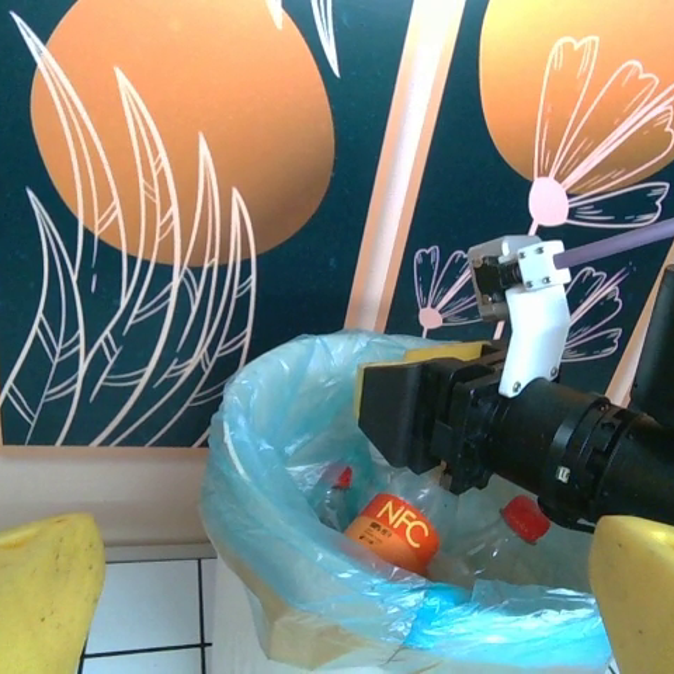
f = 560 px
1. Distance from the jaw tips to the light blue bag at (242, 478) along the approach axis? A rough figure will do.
0.14 m
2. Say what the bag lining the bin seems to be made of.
It seems to be made of thin, translucent plastic.
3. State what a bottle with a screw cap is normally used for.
Holding drinks or other liquids
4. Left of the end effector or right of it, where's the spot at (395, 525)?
right
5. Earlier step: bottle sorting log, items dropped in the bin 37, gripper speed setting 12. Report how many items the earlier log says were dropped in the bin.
37 items
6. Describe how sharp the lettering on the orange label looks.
The large letters are clear enough to read, while the smaller print is too blurry to make out.
